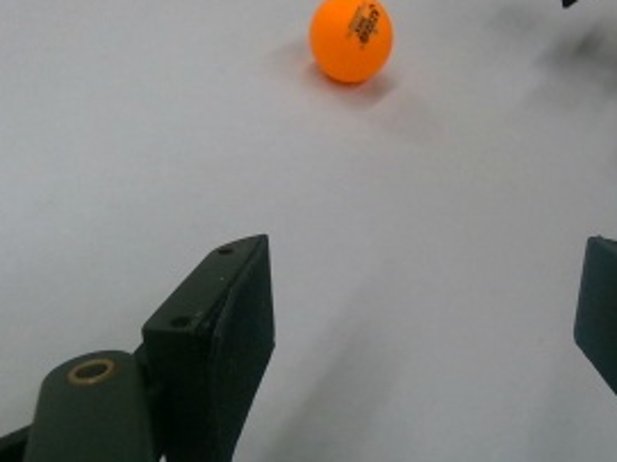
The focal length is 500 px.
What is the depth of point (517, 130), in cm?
25.7
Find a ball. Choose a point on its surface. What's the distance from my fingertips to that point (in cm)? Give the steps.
Where the fingertips would meet: at (420, 273), depth ≈ 11.2 cm
Ball: at (349, 33), depth ≈ 21.7 cm
Forward = object depth - fingertip depth = 21.7 - 11.2 = 10.5 cm
Right of the fingertips ≈ -2.2 cm
Down from the fingertips ≈ -10.4 cm
Total distance = √(forward² + right² + down²) = √(10.5² + (-2.2)² + (-10.4)²) = 14.9 cm
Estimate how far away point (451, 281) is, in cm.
18.5
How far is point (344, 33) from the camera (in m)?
0.218
